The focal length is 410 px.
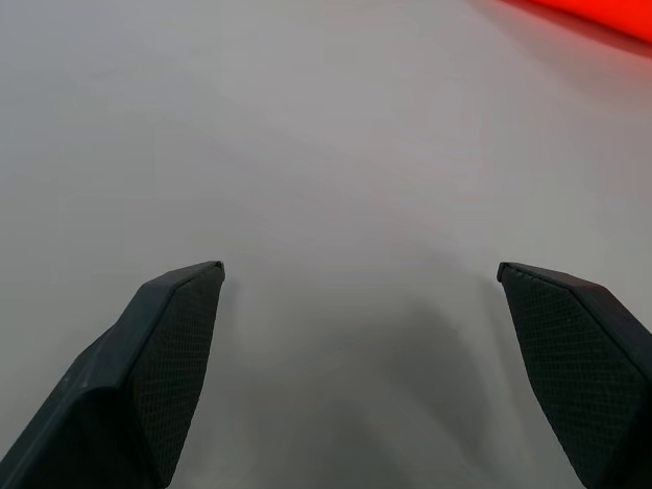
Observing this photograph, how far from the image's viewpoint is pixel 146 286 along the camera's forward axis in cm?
7.2

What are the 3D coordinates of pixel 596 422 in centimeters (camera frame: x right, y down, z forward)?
(4.3, 2.8, 6.4)

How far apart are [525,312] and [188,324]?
0.071 metres

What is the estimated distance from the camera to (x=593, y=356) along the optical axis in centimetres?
6.6

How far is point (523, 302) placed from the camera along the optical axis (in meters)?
0.091

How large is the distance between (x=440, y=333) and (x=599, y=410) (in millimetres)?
39

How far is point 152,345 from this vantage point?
6.3 cm

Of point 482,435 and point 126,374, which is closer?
point 126,374

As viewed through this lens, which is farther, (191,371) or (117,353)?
(191,371)

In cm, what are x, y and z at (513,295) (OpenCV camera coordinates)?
(4.4, 1.2, 9.7)

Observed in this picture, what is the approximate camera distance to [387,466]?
0.084 meters

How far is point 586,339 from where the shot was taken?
68 mm

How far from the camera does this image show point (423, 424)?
8.9 cm

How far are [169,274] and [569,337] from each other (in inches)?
3.00

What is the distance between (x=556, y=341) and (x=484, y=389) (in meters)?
0.024

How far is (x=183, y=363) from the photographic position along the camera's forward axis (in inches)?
2.97

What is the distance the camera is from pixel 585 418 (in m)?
0.067

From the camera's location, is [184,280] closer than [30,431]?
No

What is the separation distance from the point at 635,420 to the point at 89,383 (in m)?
0.077

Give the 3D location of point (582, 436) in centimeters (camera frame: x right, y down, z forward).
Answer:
(4.3, 3.2, 6.8)

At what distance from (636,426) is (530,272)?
3.7 centimetres
